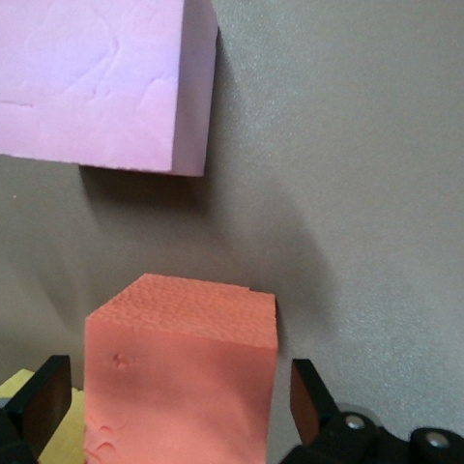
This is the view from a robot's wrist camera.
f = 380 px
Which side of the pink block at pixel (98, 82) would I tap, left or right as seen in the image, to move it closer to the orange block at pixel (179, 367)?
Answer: left
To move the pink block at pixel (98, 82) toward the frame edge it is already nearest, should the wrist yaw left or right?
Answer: right
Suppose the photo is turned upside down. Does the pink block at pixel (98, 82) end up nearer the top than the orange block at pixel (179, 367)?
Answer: no
